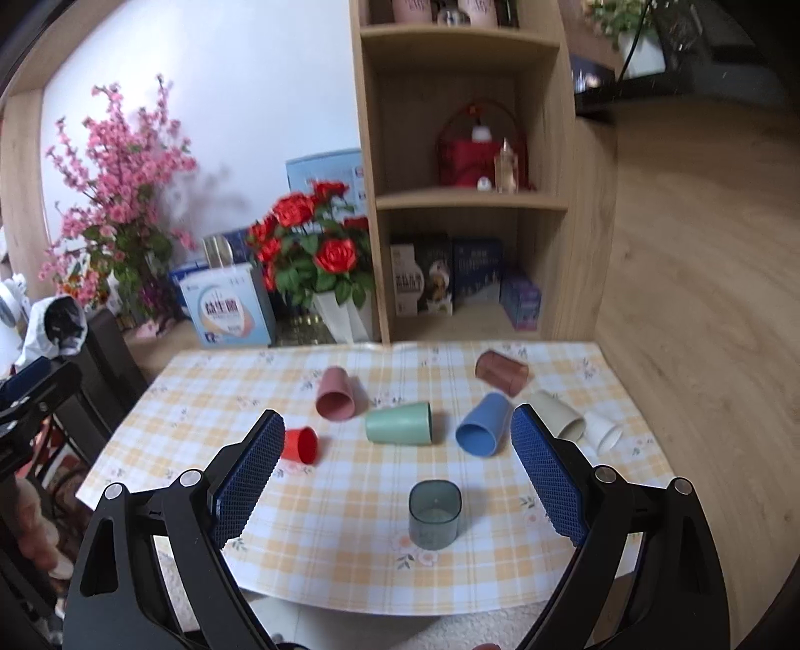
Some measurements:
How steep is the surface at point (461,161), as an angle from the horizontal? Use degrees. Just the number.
84
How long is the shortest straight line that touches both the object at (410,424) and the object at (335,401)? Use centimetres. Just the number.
5.6
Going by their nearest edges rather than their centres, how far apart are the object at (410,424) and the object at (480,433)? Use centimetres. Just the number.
4.1
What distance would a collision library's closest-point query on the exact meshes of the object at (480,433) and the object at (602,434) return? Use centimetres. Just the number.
13.5
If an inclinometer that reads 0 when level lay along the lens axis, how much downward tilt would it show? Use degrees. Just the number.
30
